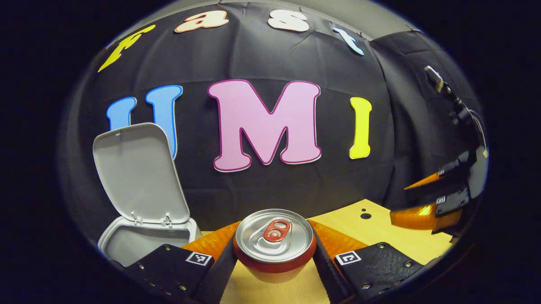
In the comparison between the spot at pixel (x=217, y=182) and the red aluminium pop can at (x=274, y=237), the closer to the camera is the red aluminium pop can at (x=274, y=237).
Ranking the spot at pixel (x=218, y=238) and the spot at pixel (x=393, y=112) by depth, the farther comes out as the spot at pixel (x=393, y=112).
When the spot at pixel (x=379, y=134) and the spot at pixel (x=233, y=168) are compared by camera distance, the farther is the spot at pixel (x=379, y=134).
